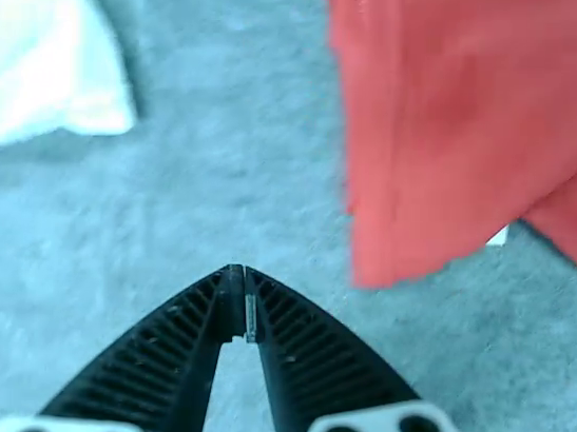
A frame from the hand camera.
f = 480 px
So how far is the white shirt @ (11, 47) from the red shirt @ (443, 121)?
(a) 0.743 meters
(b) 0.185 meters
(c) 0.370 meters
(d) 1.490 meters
(b)
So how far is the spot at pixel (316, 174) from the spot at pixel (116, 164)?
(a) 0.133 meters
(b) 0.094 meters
(b)
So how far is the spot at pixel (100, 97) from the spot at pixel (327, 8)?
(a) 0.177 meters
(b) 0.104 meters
(b)
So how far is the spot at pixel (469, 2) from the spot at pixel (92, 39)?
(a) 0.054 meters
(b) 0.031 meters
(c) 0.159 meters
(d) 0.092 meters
(c)
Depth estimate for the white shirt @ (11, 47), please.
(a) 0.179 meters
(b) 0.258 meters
(a)
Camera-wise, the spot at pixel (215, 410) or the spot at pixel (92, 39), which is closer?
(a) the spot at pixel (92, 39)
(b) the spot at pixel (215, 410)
(a)
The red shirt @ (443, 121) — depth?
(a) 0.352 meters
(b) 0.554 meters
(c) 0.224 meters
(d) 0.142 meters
(c)
